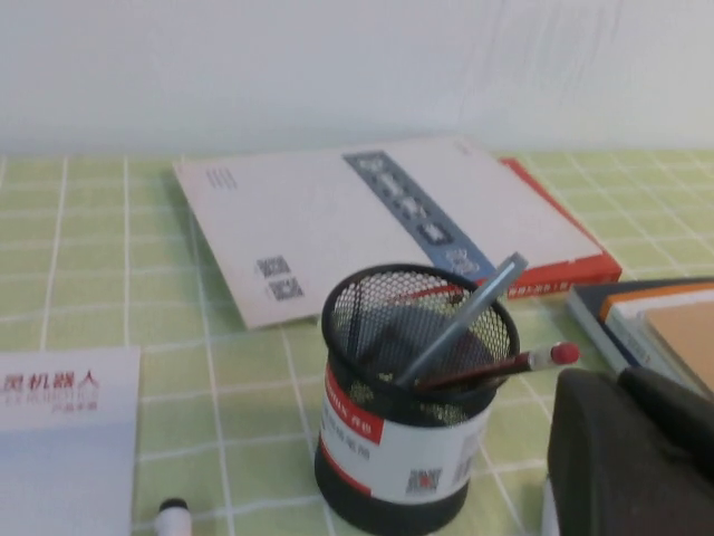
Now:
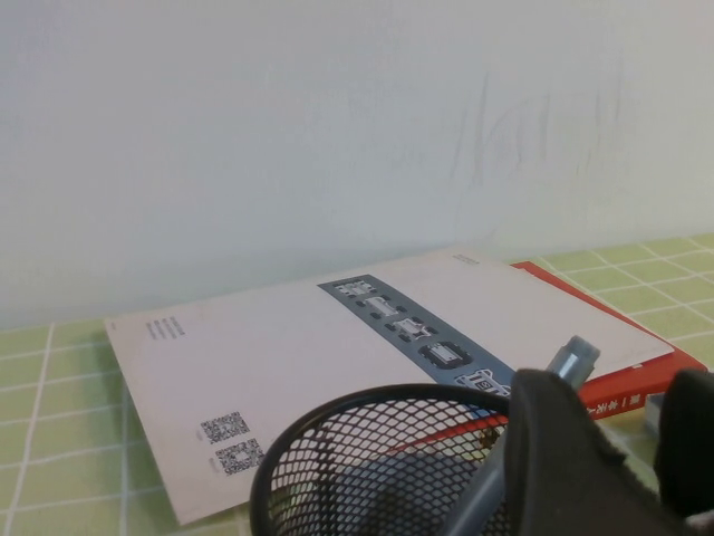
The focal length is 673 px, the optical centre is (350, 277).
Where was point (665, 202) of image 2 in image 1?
[638, 119]
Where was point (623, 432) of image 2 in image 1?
[549, 308]
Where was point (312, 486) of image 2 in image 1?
[349, 316]
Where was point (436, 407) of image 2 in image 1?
[428, 279]
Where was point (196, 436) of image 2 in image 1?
[254, 269]
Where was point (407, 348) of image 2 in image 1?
[408, 225]
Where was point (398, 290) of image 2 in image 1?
[406, 172]
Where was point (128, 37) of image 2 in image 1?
out of view
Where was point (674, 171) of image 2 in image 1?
[651, 94]
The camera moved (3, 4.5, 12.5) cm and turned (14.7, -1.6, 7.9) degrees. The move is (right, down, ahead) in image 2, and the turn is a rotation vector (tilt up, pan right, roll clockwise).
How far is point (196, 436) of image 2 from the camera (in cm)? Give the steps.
In image 1: (254, 269)
Lens distortion: small
Without the rotation = (254, 269) rotated by (-14.7, 1.6, -7.9) degrees = (282, 457)
Disparity in x = 282 - 196 = 86 px
Pixels from centre = 282 - 350 = -68 px
Depth = (focal length * move right - pixels from centre * move ahead) / disparity = (673 * 3 - (-68) * 12.5) / 86 = (2019 - (-850)) / 86 = 2869 / 86 = 33.4 cm
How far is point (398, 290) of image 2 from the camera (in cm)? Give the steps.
In image 1: (406, 172)
Lens distortion: small
Without the rotation = (406, 172) rotated by (-14.7, 1.6, -7.9) degrees = (421, 337)
Disparity in y = 337 - 290 = 47 px
Pixels from centre = 337 - 277 = 60 px
Depth = (focal length * move down - pixels from centre * move ahead) / disparity = (673 * 4.5 - 60 * 12.5) / 47 = (3028.5 - 750) / 47 = 2278.5 / 47 = 48.5 cm
